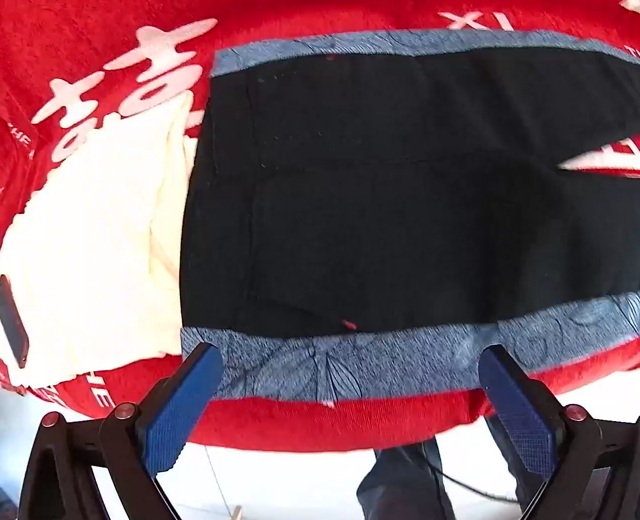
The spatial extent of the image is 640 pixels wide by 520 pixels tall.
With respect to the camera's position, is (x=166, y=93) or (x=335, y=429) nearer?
(x=335, y=429)

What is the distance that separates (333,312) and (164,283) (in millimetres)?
143

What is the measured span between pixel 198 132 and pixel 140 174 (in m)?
0.071

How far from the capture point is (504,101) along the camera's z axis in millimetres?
221

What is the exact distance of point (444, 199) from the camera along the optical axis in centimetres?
20.3

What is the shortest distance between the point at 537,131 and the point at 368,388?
0.850ft

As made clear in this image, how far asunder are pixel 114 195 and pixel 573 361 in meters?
0.453

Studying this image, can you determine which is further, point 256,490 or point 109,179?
point 256,490

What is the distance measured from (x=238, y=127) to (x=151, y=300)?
16.5 centimetres

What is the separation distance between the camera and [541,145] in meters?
0.205

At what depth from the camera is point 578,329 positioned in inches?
6.99

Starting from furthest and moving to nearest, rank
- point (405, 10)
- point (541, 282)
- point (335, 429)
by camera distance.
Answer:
point (405, 10) > point (335, 429) > point (541, 282)

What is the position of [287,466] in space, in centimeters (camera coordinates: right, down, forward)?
(-9.3, 50.9, 63.8)

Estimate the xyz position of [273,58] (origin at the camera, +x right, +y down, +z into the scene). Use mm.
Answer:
(-51, -200, 259)

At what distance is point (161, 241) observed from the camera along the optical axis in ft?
0.793

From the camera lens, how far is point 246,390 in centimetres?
20.0

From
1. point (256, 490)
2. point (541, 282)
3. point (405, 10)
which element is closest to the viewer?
point (541, 282)

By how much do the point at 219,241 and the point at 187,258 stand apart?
0.097 ft

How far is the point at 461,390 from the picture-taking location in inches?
8.54

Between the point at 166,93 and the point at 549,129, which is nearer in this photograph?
the point at 549,129

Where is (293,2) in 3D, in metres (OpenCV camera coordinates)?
(-0.042, -0.313, 0.279)

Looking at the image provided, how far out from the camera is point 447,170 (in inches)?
8.24

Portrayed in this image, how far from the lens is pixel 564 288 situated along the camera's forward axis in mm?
176
